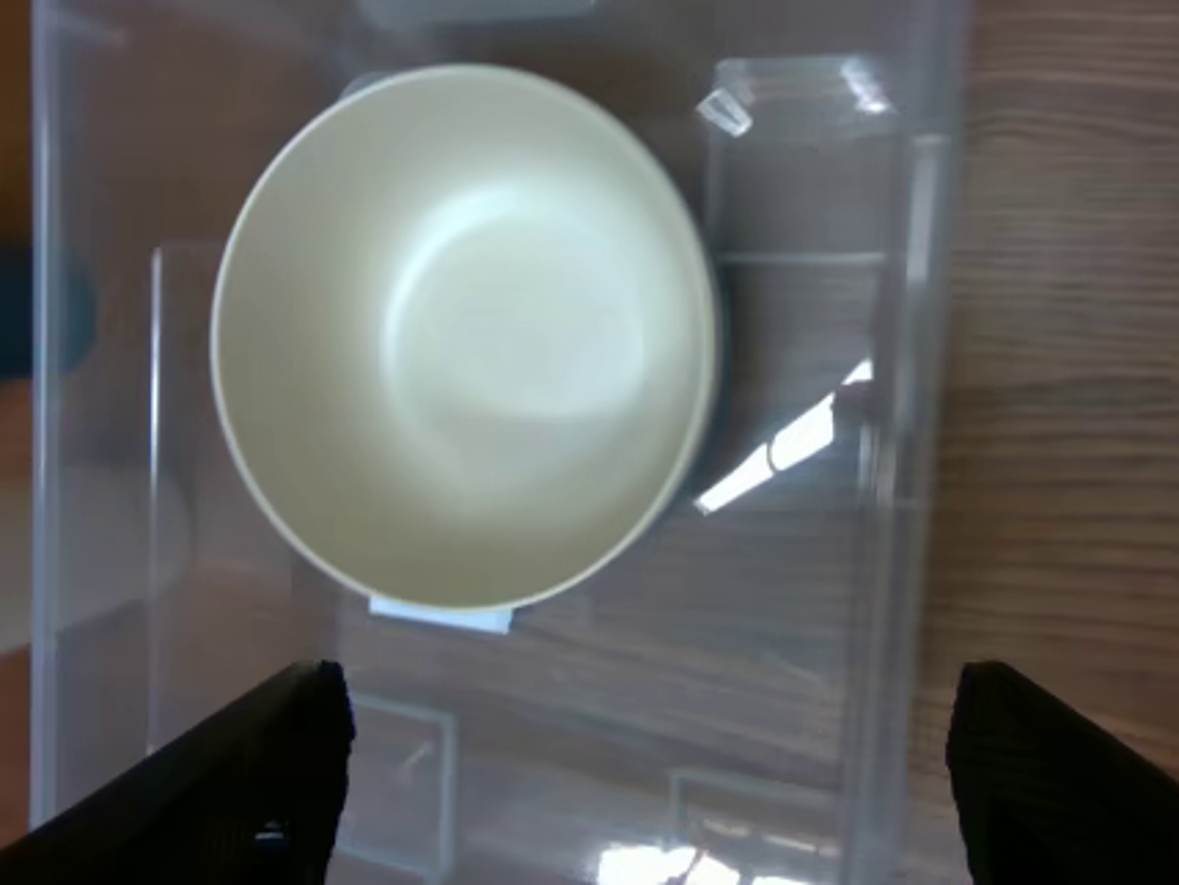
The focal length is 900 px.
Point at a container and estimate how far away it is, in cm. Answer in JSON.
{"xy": [652, 737], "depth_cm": 36.4}
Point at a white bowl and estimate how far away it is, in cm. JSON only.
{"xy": [463, 322], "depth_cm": 33.9}
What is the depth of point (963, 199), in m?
0.316
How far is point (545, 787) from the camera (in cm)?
38.1
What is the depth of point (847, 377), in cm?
33.2
